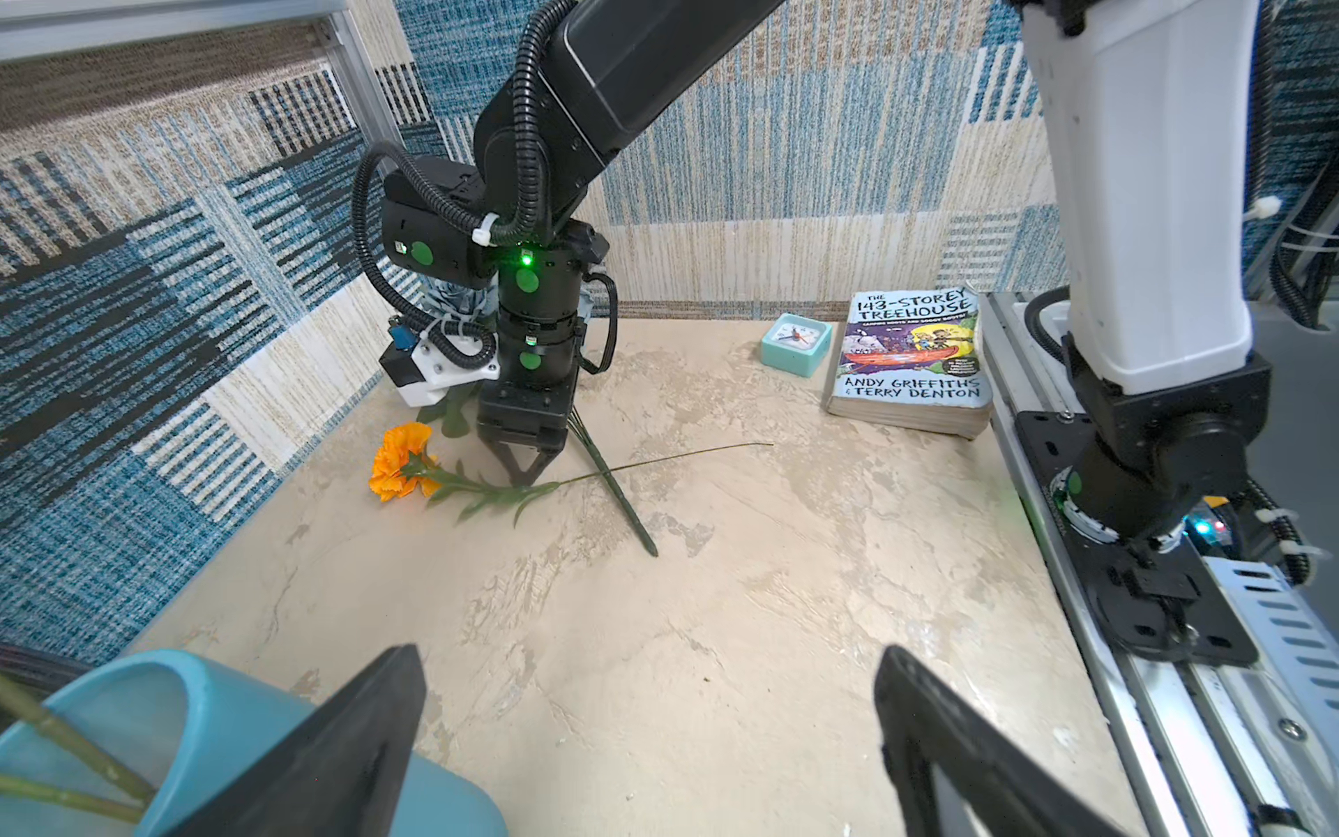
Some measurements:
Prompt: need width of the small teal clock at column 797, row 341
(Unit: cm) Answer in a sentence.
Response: In reality, the small teal clock at column 797, row 341 is 6.9 cm wide.

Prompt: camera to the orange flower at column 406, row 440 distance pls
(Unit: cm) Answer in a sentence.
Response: The depth of the orange flower at column 406, row 440 is 48.4 cm.

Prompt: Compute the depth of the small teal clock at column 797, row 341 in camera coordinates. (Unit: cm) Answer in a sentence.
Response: Along the camera's viewing axis, the small teal clock at column 797, row 341 is 52.3 cm out.

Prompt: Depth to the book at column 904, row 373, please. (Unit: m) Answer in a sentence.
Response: The book at column 904, row 373 has a depth from the camera of 0.462 m.

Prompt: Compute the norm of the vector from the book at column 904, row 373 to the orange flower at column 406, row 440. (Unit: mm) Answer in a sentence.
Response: The book at column 904, row 373 and the orange flower at column 406, row 440 are 506 mm apart.

